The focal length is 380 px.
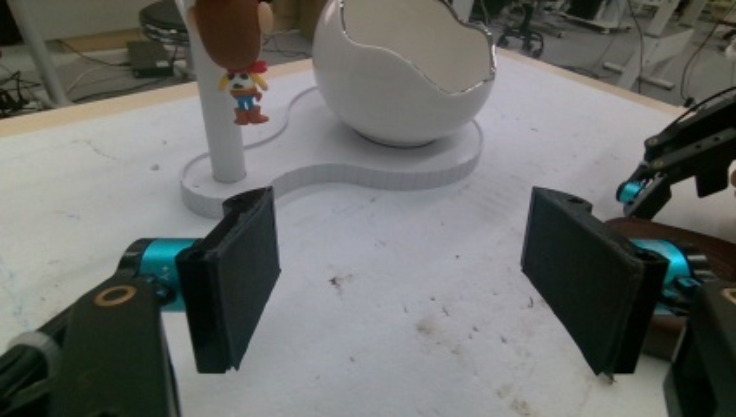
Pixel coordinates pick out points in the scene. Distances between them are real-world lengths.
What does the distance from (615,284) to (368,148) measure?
220 mm

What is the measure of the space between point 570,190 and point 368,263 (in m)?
0.185

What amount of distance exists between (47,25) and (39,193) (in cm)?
157.8

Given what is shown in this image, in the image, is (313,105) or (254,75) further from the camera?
(313,105)

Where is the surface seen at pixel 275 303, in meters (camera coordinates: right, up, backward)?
(-0.044, -0.047, -0.182)

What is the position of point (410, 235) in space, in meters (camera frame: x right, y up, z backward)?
(0.027, -0.017, -0.231)

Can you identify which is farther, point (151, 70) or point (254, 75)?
point (151, 70)

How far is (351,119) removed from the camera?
0.265 meters

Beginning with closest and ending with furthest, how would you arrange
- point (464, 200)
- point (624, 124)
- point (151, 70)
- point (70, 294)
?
point (70, 294) → point (464, 200) → point (624, 124) → point (151, 70)

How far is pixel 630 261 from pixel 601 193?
26.6 centimetres

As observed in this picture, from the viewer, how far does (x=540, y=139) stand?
0.356 meters

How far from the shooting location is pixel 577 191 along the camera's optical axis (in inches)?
11.52

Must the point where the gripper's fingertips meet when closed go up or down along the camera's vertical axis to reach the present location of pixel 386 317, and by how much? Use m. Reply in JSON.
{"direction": "down", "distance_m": 0.047}

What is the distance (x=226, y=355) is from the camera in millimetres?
74

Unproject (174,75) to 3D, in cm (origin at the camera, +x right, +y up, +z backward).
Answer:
(-92.3, 63.1, -179.4)

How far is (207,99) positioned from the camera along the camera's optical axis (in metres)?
0.199

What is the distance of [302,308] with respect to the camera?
181mm

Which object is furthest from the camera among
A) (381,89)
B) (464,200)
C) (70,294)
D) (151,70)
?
(151,70)

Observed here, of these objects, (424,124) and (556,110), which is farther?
(556,110)

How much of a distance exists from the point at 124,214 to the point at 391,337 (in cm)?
16.7

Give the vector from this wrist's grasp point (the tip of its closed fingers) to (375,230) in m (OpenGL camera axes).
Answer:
(-0.005, -0.008, -0.118)

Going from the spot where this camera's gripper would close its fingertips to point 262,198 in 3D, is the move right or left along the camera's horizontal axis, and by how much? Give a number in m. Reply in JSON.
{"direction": "left", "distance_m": 0.037}

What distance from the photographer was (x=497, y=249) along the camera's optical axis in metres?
0.231

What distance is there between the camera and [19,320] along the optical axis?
0.160 m

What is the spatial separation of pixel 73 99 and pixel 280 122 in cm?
169.5

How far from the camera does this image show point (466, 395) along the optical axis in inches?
6.20

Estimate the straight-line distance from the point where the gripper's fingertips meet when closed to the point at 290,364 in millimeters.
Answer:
87
